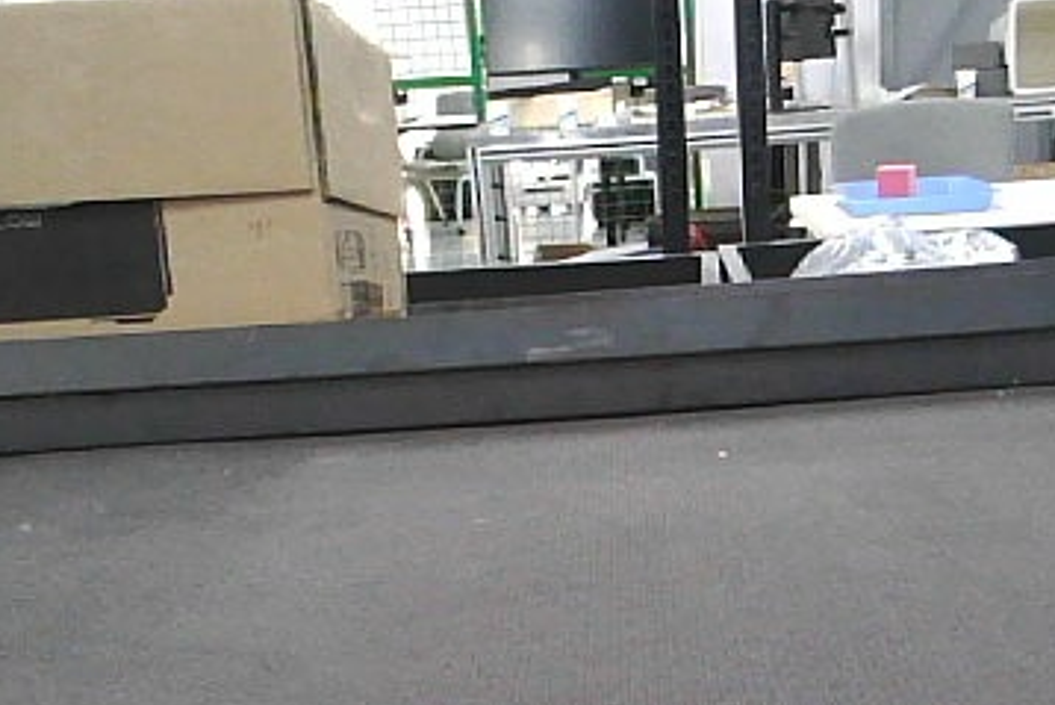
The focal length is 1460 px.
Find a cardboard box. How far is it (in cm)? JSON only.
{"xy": [193, 264], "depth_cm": 98.0}
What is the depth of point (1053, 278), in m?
0.936
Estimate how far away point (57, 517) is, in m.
0.849
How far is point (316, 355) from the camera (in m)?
0.963
